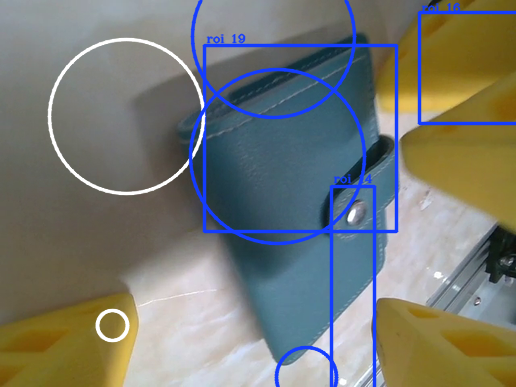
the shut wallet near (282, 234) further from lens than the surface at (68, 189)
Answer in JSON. {"answer": true}
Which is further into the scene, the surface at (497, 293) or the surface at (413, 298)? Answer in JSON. {"answer": "surface at (497, 293)"}
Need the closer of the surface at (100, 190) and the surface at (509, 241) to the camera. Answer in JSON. {"answer": "surface at (100, 190)"}
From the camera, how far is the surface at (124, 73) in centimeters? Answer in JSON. {"answer_cm": 7.5}
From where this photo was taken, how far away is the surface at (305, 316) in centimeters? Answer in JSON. {"answer_cm": 12.2}
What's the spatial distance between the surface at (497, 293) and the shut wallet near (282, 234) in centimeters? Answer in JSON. {"answer_cm": 41.0}
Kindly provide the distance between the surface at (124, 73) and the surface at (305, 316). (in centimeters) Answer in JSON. {"answer_cm": 10.3}
